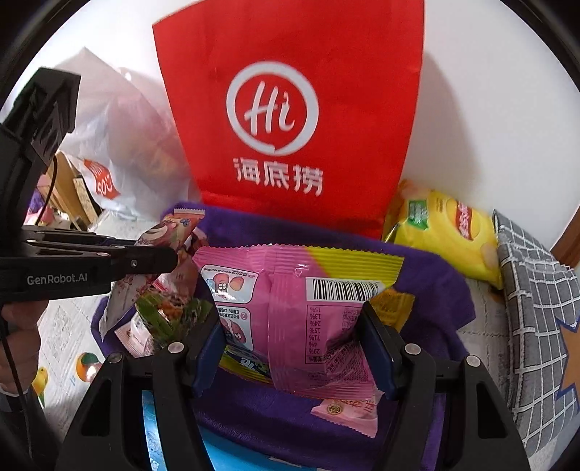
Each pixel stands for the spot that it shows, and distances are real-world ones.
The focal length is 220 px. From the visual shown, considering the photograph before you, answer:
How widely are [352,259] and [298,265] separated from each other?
0.025 metres

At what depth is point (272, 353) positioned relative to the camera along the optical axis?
88 millimetres

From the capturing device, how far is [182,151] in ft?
0.853

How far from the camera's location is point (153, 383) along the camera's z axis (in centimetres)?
5.0

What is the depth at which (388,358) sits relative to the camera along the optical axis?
0.220 feet

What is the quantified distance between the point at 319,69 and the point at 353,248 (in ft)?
0.550

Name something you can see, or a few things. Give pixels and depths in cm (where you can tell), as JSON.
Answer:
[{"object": "yellow chips bag", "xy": [446, 228], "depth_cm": 21.3}, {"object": "grey checked cushion", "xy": [537, 308]}]

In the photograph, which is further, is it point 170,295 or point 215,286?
point 170,295

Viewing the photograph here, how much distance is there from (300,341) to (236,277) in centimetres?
3.9

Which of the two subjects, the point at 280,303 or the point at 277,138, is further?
the point at 277,138

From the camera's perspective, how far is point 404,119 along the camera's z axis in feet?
0.406

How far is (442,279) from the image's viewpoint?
0.581 ft

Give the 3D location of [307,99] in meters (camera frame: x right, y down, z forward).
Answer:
(0.010, -0.108, 0.139)

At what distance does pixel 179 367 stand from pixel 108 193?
0.328 m

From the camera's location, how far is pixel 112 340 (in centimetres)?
15.6

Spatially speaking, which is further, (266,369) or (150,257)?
(150,257)

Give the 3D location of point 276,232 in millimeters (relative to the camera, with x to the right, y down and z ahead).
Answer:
(-19, -15, 245)

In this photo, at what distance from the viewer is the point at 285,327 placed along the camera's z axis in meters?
0.086
